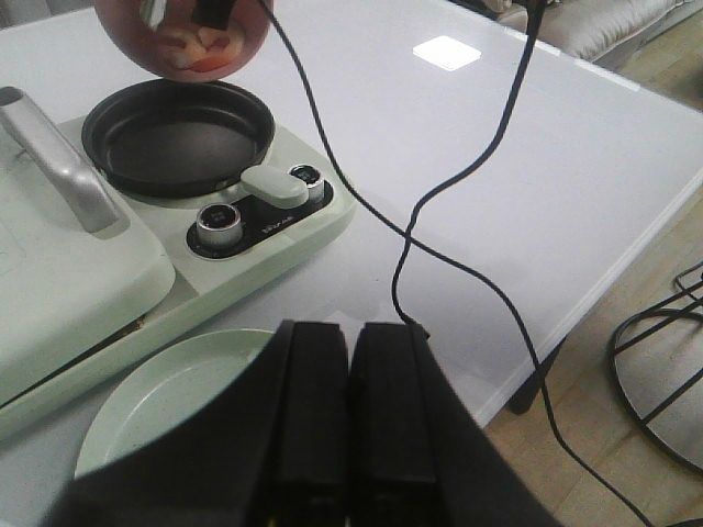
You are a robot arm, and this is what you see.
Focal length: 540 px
What depth would a depth sensor at the camera report for the spot at x=14, y=184? Roughly is fine.
37cm
The spot at x=56, y=193 to the spot at x=349, y=345, how far? Roughly is fine.
24cm
Which one is less deep in the scene, the spot at x=349, y=345 or the spot at x=159, y=456?
The spot at x=159, y=456
